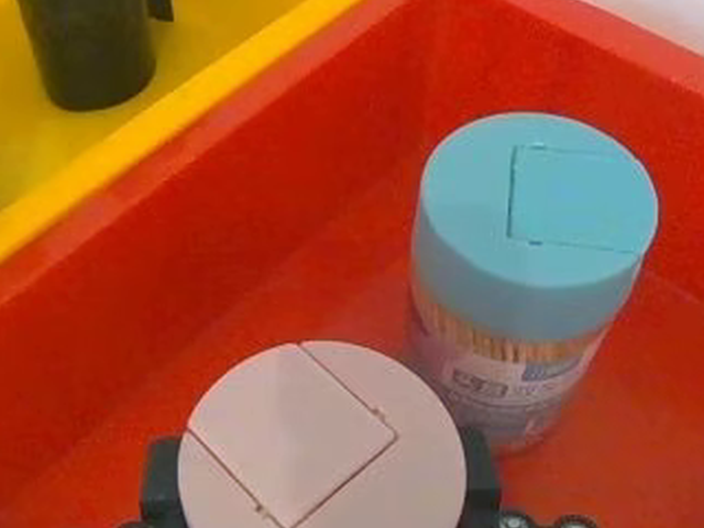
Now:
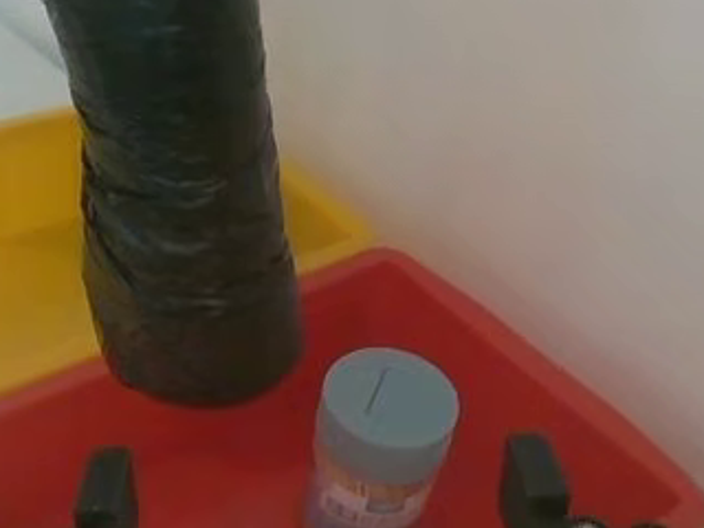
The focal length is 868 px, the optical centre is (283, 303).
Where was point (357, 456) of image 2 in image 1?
[506, 309]
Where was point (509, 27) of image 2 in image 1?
out of view
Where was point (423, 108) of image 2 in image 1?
out of view
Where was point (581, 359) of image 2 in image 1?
out of view
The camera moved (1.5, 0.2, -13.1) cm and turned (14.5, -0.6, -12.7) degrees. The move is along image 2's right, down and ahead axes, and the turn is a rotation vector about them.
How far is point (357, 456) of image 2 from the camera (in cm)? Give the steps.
In image 1: (506, 309)
Lens distortion: small
Corrected for the turn = (506, 309) rotated by (-14.5, 0.6, 12.7) degrees = (493, 586)
Disparity in x = 493 - 357 = 136 px
Pixels from centre = 493 - 283 = 210 px
Depth = (focal length * move right - pixels from centre * move ahead) / disparity = (868 * 1.5 - 210 * (-13.1)) / 136 = (1302 - (-2751)) / 136 = 4053 / 136 = 29.8 cm
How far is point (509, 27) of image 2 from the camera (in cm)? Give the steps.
In image 1: out of view, so can't triangulate
Estimated depth ~ 35.2 cm
